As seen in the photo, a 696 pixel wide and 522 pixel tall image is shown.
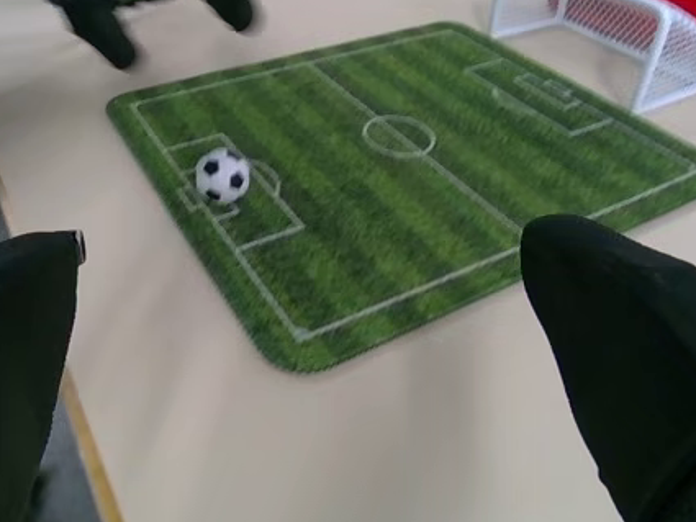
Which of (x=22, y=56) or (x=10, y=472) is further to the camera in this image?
(x=22, y=56)

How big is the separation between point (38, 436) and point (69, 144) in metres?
0.251

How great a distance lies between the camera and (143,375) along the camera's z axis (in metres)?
0.206

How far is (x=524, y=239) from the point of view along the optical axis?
0.101m

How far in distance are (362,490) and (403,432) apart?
0.074 ft

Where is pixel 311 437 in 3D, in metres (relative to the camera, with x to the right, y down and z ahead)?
(-0.011, 0.052, 0.195)

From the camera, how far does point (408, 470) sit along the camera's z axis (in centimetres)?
19.0

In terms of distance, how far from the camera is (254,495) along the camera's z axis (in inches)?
7.11

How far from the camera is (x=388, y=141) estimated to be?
0.315m

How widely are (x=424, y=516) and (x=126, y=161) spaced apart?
0.663ft

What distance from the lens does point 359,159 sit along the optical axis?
30.1 cm

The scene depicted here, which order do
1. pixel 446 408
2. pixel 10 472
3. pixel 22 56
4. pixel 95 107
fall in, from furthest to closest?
pixel 22 56 → pixel 95 107 → pixel 446 408 → pixel 10 472

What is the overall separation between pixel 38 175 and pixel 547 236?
25.1 cm

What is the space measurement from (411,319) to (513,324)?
0.117 feet

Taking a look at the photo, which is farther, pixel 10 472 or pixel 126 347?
pixel 126 347

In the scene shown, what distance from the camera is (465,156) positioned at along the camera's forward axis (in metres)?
0.309

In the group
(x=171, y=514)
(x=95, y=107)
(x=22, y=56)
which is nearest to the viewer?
(x=171, y=514)

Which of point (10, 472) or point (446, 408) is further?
point (446, 408)

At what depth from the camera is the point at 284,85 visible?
351 mm

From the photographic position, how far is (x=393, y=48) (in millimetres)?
394

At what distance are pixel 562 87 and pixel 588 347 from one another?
12.32 inches

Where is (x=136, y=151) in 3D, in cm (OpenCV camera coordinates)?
(-10.0, -5.2, 29.5)

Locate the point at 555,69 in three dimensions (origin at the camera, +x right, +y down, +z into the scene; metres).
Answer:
(0.122, -0.114, 0.389)
